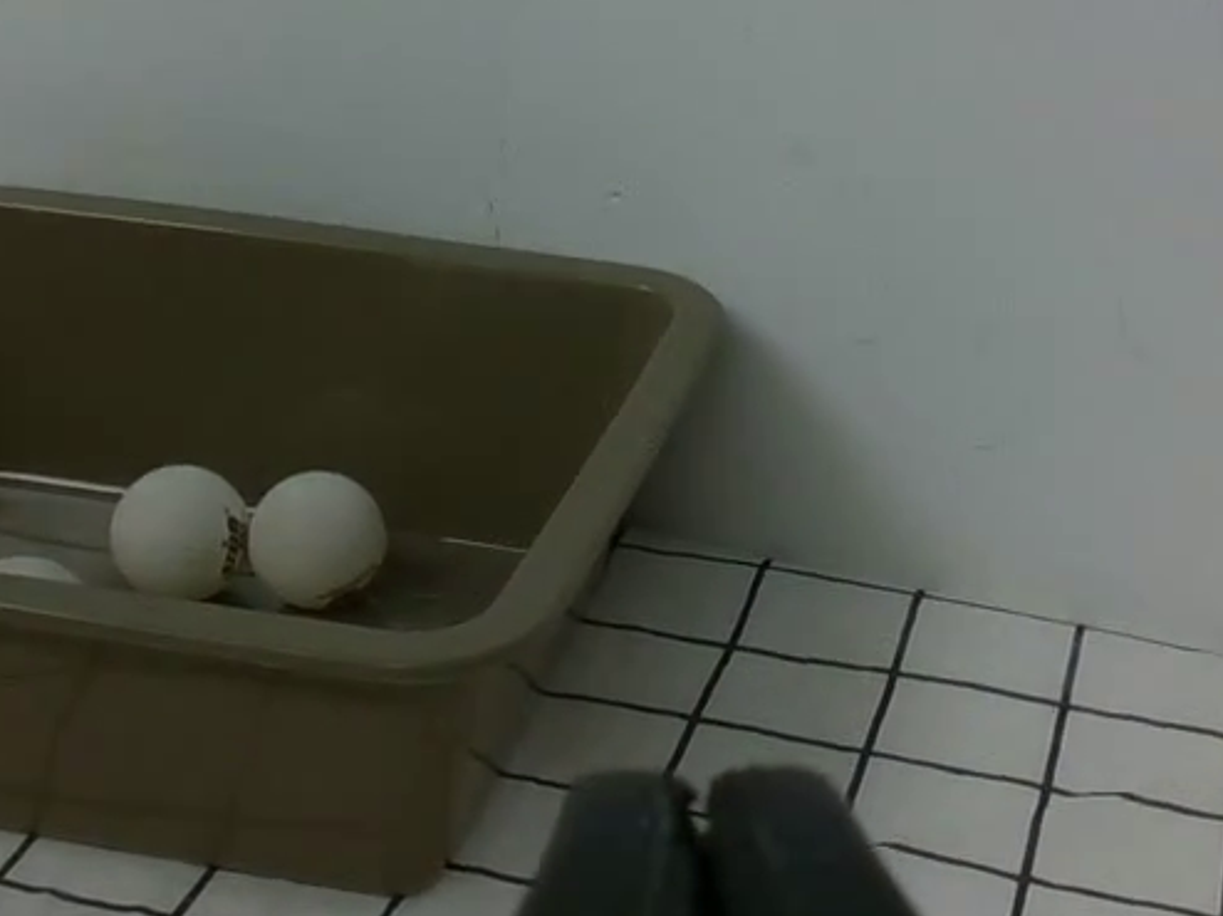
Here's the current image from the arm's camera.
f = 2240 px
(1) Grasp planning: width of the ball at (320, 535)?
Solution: 1.5 inches
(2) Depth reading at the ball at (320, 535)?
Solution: 25.2 inches
